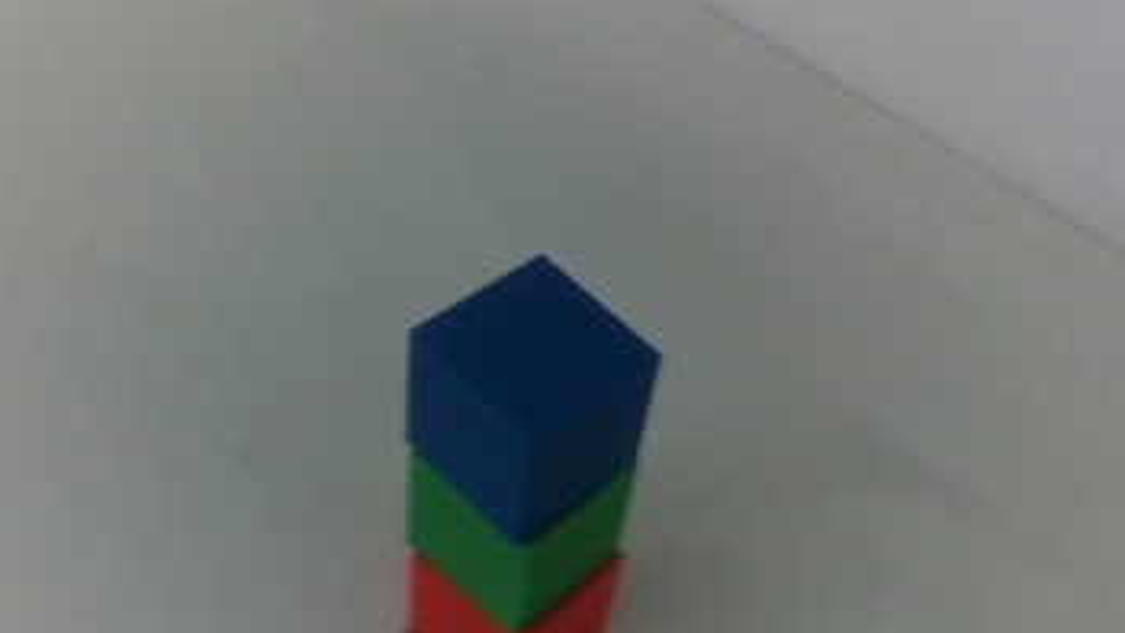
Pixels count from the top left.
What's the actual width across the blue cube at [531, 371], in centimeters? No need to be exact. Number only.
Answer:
7
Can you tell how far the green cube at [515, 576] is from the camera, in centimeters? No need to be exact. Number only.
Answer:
43
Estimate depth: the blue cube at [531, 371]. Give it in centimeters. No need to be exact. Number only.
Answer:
39
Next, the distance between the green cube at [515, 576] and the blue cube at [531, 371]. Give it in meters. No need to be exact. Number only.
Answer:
0.07
